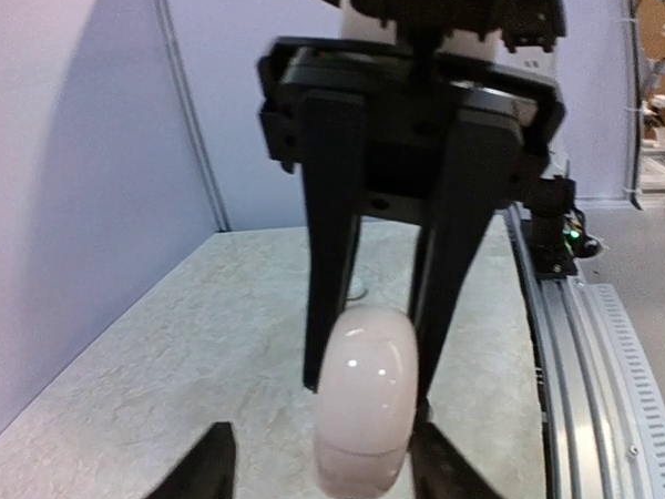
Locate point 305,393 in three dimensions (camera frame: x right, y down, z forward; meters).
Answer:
(-0.030, 0.164, 0.411)

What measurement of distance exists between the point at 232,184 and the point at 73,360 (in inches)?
23.20

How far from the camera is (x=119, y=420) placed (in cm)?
40.3

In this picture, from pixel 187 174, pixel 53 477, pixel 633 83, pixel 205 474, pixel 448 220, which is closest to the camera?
pixel 205 474

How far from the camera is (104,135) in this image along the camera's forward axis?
2.120 feet

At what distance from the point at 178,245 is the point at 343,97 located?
0.85 metres

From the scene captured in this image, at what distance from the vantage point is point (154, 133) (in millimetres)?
785

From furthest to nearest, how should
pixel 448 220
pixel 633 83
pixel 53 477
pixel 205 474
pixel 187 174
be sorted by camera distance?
pixel 187 174
pixel 633 83
pixel 53 477
pixel 448 220
pixel 205 474

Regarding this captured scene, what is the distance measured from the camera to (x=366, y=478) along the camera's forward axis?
0.07 m

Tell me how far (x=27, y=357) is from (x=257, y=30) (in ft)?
2.64

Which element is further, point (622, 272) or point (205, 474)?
point (622, 272)

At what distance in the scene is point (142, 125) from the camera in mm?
745

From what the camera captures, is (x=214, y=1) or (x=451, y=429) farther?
(x=214, y=1)

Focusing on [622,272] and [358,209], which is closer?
[358,209]

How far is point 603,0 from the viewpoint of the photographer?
491mm

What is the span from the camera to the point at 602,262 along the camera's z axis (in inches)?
19.38

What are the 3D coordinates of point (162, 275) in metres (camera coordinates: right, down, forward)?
(-0.388, 0.060, 0.802)

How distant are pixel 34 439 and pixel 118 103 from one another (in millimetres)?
658

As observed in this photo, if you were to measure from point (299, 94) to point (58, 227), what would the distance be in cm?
65.7

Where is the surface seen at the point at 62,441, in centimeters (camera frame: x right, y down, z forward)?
(-35.9, 25.9, 37.0)

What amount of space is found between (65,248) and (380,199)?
654 mm

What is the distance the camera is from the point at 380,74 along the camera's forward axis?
9.8 centimetres

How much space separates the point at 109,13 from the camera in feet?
2.02
